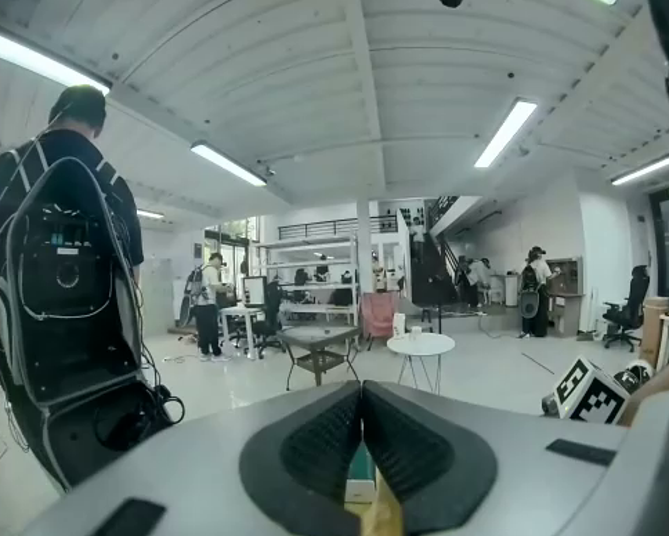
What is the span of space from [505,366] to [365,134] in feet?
11.120

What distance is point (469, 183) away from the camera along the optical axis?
3.356 meters

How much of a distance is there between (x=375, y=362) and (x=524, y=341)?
8.207ft

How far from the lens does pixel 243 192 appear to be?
156.77 inches

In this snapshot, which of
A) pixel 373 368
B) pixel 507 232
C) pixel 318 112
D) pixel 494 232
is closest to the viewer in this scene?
pixel 318 112

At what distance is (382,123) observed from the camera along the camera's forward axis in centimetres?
214.7

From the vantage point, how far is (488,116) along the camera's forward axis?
5.681 ft

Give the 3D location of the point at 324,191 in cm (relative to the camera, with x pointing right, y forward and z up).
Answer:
(-22.8, 415.4, 155.9)

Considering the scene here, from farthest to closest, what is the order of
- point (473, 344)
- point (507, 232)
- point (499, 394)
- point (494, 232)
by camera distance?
point (494, 232) → point (507, 232) → point (473, 344) → point (499, 394)

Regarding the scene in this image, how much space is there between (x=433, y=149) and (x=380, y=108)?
45.31 inches

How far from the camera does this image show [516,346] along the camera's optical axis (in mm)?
2394

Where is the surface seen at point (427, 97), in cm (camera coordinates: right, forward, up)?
(88.5, 166.3, 174.8)

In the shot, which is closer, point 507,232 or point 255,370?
point 255,370

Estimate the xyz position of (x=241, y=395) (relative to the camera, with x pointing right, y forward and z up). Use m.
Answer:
(-1.045, 1.988, -1.367)

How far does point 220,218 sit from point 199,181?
5.000ft

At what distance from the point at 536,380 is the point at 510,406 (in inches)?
24.95

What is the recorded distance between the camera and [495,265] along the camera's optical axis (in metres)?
4.699

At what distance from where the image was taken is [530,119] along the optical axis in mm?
1554

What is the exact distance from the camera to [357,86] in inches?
64.08

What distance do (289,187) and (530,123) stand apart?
12.900ft

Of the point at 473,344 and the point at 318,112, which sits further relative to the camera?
the point at 473,344

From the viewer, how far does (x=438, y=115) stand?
1.892 metres

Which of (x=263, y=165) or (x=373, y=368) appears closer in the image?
(x=373, y=368)
